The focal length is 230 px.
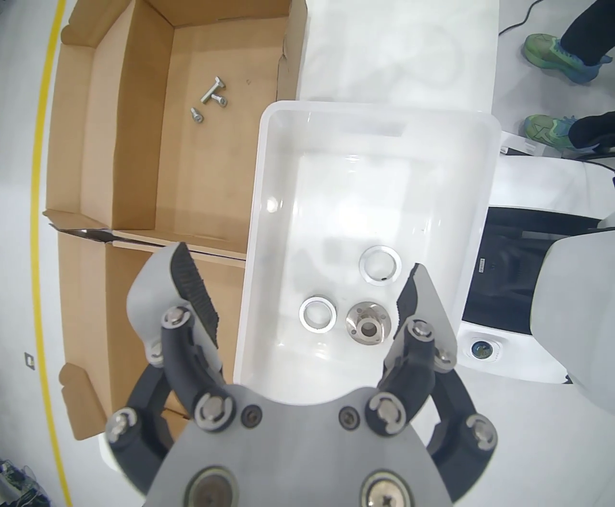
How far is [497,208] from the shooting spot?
552mm

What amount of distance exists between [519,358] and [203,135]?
0.881 meters

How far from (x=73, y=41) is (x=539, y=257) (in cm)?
112.0

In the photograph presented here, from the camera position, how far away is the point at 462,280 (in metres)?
0.184

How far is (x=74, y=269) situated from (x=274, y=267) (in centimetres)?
44.8

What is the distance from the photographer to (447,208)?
10.41 inches

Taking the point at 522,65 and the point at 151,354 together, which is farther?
the point at 522,65

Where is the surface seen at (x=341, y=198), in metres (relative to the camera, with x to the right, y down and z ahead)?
(0.053, -0.074, 0.291)

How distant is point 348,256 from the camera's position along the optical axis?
0.297 m

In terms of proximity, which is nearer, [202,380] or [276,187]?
[202,380]

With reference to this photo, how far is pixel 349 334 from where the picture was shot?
0.307 m

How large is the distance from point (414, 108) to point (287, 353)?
31.7cm

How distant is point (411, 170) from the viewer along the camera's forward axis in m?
0.269

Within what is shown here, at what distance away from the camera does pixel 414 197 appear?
273 mm

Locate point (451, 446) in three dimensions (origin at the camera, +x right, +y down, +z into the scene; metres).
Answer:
(0.043, 0.054, 0.061)

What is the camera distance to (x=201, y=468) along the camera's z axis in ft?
0.160

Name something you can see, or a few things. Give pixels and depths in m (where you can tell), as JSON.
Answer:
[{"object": "small silver ring", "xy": [316, 315]}, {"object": "flanged metal hub", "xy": [367, 325], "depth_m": 0.284}, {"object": "larger ring", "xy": [379, 264]}]

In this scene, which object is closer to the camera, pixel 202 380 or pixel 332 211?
pixel 202 380
